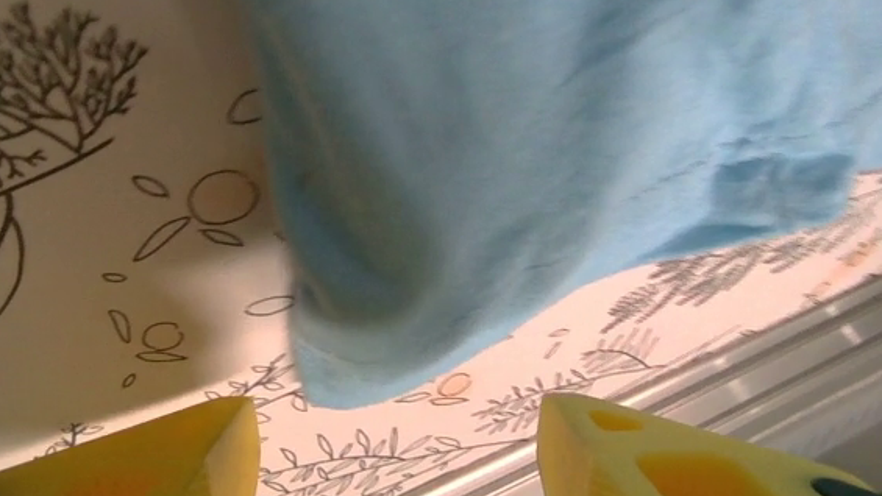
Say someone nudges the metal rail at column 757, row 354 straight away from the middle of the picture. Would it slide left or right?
right

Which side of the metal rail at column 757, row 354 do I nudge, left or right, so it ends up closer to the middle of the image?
right

